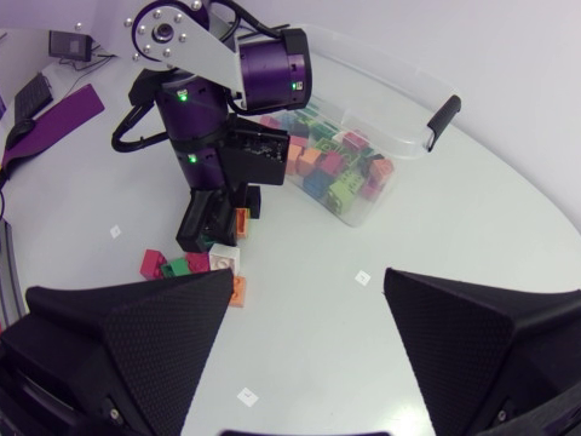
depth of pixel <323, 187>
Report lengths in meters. 0.349
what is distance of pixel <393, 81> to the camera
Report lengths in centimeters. 33.4
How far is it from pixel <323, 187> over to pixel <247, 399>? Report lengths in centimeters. 26.9
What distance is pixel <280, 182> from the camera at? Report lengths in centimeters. 23.5
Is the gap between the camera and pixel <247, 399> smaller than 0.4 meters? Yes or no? Yes.
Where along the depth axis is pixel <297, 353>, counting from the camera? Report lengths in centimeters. 27.3
